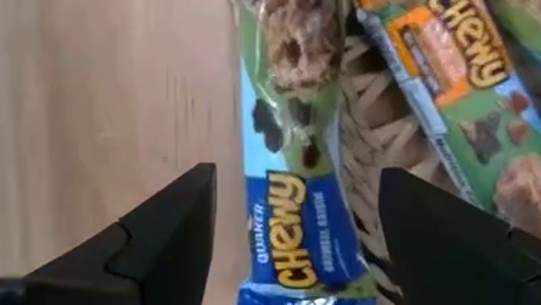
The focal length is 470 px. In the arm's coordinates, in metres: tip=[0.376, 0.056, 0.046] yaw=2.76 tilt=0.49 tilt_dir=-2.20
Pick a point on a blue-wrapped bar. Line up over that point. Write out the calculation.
Blue-wrapped bar: pixel (292, 120)
Where the gripper would land: (292, 187)
Error right in the picture ≈ 0.000 m
Error up in the picture ≈ 0.019 m
Picture right, in the arm's axes = (cos(yaw), sin(yaw)) = (cos(2.76), sin(2.76)) = (-0.928, 0.372)
Picture up, in the arm's axes = (-sin(yaw), cos(yaw)) = (-0.372, -0.928)
Move = error right × picture right + error up × picture up = 0.000 × (-0.928, 0.372) + 0.019 × (-0.372, -0.928) = (-0.007, -0.018) m
Target = tip + move = (0.376, 0.056) + (-0.007, -0.018) = (0.369, 0.038) m
Distance to move = √((-0.007)² + (-0.018)²) = 0.019 m
Already lined up (within 0.02 m)? 0.019 < 0.02, so yes
